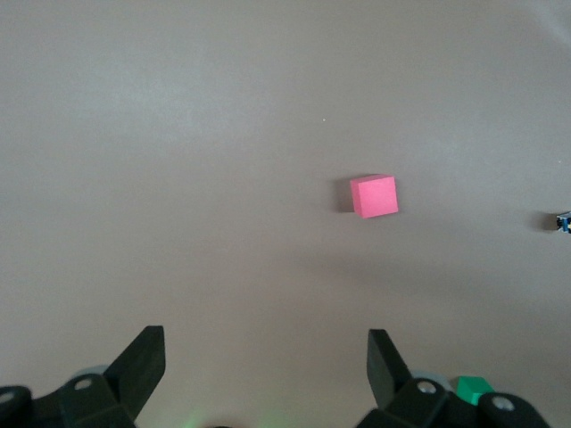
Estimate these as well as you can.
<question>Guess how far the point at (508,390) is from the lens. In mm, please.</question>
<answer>It's 704 mm away.</answer>
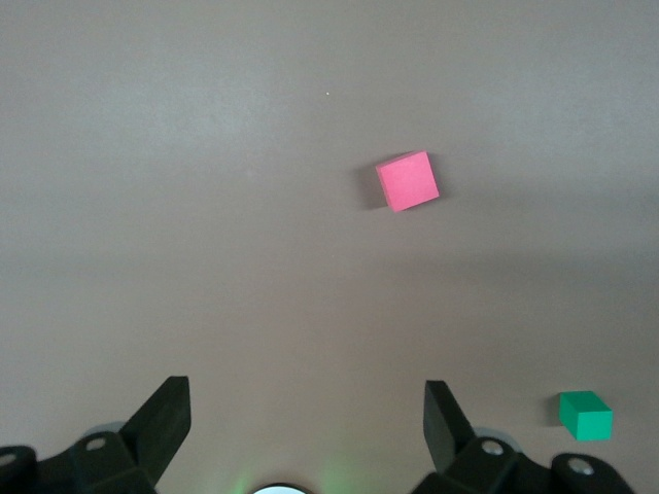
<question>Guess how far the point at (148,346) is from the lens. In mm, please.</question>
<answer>It's 626 mm away.</answer>
